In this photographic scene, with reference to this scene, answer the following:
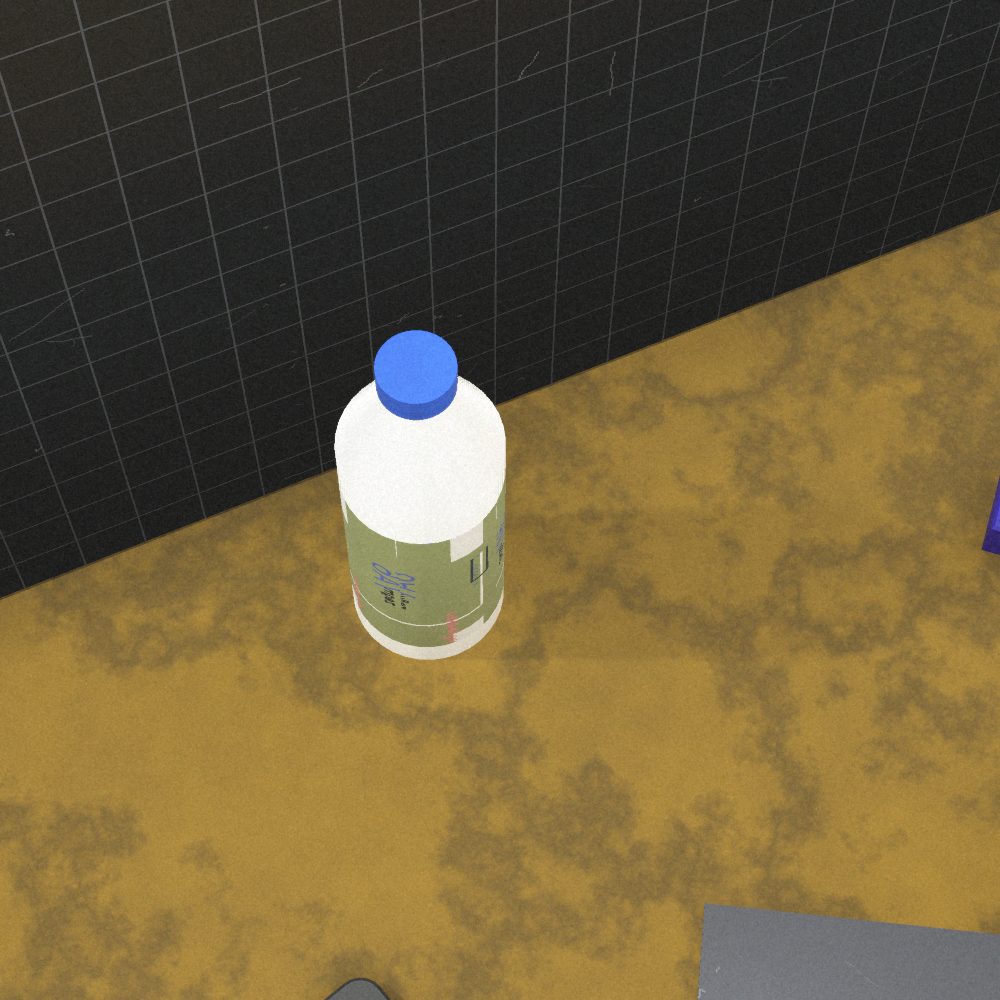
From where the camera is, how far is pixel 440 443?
2.958ft

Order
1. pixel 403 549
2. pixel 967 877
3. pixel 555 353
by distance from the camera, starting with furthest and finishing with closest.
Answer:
pixel 555 353, pixel 967 877, pixel 403 549

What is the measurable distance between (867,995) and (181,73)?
46.4cm

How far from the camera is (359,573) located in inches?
39.45

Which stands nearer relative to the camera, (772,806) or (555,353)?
(772,806)

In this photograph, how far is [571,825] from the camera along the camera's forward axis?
1.022 m

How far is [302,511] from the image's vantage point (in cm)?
108.2

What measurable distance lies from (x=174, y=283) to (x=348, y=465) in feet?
0.767

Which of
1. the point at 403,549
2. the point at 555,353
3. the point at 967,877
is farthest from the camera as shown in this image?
the point at 555,353

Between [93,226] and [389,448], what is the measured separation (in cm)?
22.5

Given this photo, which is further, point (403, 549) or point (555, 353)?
point (555, 353)

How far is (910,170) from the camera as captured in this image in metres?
1.338

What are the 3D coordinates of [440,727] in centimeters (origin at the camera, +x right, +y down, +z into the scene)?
(-2.5, 9.7, 104.0)

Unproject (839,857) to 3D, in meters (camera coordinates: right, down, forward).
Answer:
(0.141, 0.148, 1.016)

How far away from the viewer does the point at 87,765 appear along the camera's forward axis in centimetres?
103.2

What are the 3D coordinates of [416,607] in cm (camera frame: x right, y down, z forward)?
(-3.4, 4.4, 100.0)

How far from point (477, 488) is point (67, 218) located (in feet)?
0.790

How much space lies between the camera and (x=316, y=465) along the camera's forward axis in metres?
1.346

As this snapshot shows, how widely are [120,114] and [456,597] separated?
0.784 feet

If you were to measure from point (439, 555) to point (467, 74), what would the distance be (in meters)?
0.241

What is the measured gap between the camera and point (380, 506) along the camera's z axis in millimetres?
922

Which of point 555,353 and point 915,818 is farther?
point 555,353

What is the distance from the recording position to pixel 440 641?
103.5 cm
